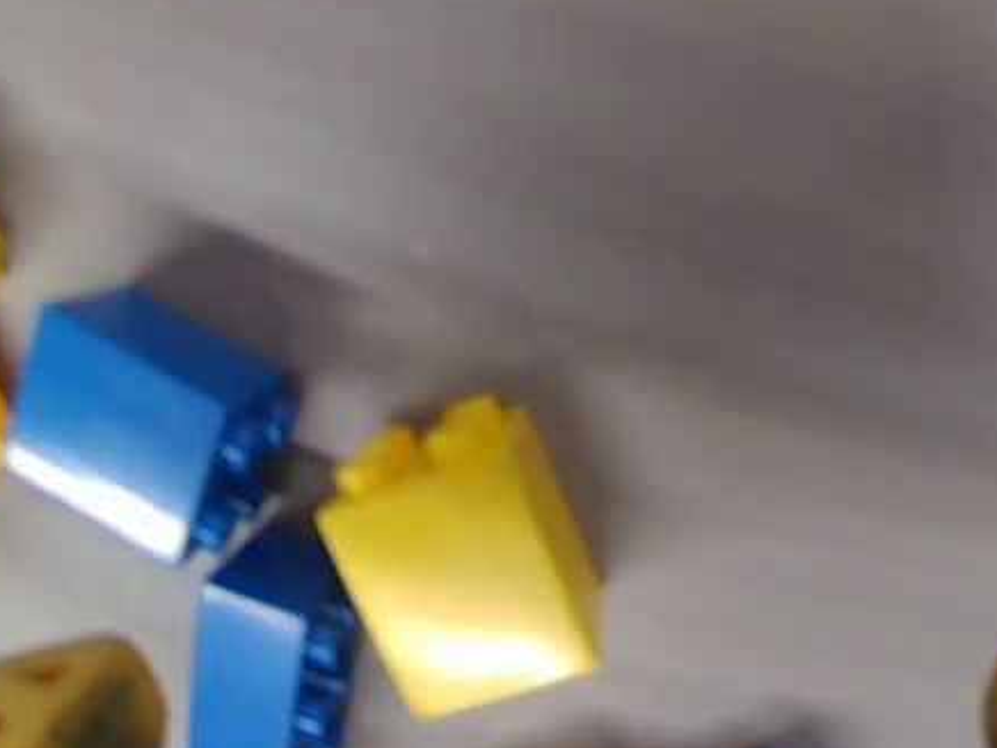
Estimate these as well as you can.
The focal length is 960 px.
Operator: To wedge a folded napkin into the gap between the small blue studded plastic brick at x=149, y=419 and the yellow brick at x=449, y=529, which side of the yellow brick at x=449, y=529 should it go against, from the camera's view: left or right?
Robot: Left.
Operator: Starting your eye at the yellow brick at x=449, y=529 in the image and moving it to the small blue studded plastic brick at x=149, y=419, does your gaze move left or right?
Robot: Left.
